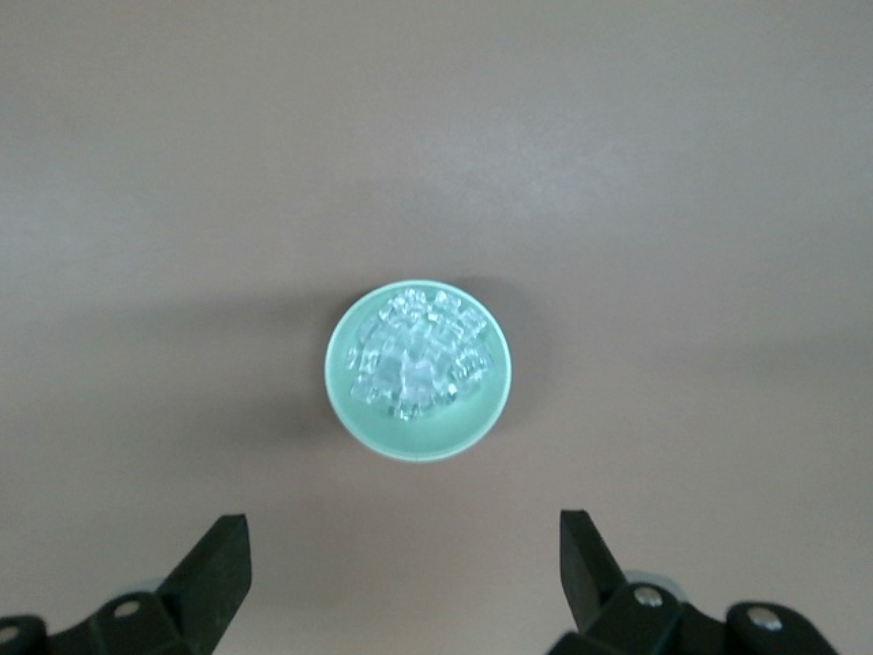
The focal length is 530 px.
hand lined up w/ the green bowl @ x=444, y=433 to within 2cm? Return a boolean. false
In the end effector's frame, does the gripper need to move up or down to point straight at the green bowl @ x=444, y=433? down
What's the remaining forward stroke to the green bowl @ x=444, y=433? about 23.8cm
